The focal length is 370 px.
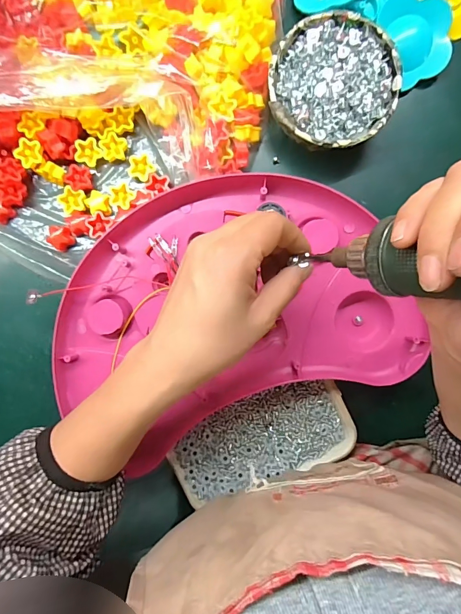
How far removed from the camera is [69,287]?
0.33 metres

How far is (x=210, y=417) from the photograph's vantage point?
368 millimetres

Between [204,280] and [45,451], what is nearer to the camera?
[204,280]

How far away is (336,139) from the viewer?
1.096 feet

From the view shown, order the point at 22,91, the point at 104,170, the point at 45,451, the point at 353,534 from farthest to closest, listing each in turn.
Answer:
the point at 104,170, the point at 22,91, the point at 45,451, the point at 353,534

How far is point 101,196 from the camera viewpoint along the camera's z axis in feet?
1.20

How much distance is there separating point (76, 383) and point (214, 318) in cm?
20.0

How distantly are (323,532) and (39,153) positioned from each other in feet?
1.27

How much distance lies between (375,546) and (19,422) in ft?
1.18

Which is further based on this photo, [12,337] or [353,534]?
[12,337]

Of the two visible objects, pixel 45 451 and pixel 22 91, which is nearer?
pixel 45 451

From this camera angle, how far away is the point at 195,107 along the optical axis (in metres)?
0.35

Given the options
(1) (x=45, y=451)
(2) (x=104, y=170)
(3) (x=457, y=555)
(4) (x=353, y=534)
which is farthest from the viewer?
(2) (x=104, y=170)

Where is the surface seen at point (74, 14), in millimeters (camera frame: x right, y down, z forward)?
(-142, -267, 338)

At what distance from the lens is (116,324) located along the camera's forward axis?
0.34m

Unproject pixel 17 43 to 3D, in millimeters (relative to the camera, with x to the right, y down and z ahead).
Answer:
(-198, -246, 345)

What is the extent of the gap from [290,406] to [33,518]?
23.1 cm

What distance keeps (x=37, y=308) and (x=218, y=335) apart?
0.26 m

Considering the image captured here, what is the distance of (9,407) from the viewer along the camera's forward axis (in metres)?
0.39

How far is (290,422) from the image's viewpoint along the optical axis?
0.37 m

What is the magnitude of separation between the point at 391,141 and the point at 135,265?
0.958ft

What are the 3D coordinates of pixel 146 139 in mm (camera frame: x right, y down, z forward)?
(-85, -170, 374)

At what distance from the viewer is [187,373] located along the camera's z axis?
0.23m
